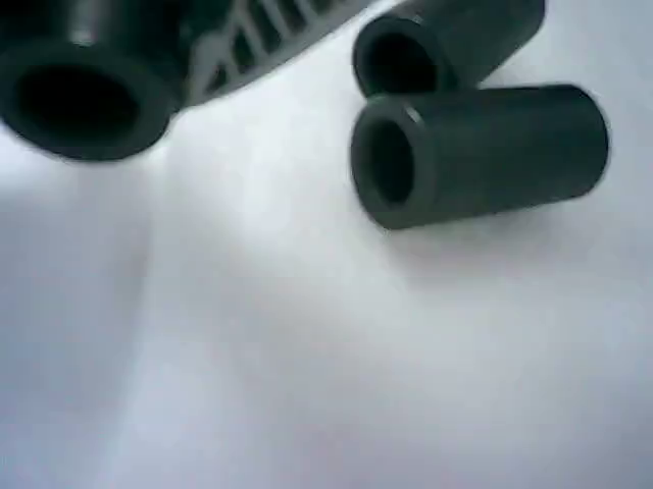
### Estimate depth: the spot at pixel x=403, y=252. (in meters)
0.16 meters

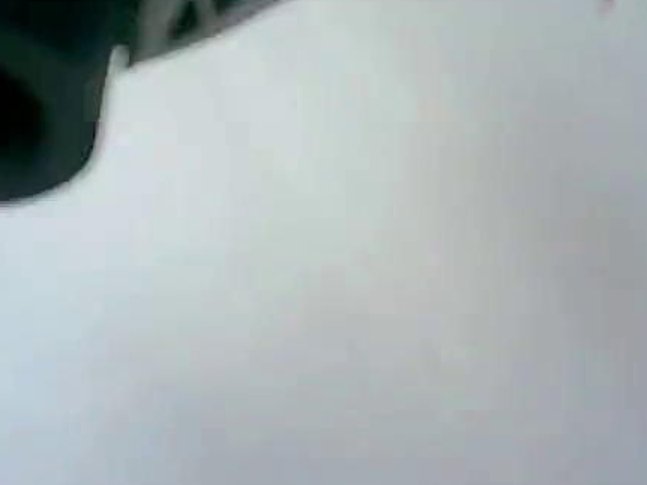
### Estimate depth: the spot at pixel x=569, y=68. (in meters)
0.18 meters

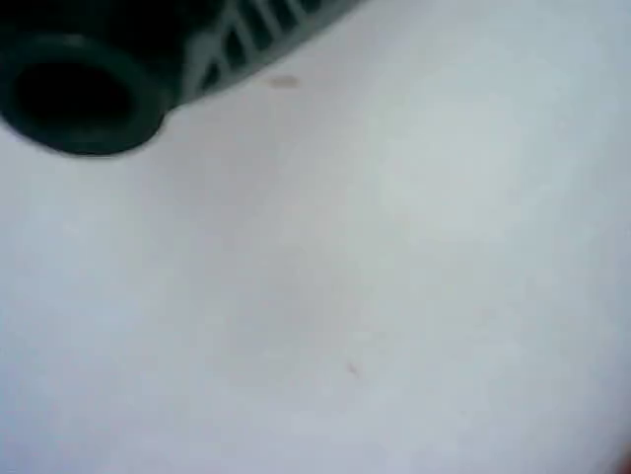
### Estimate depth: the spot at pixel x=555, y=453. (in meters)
0.20 meters

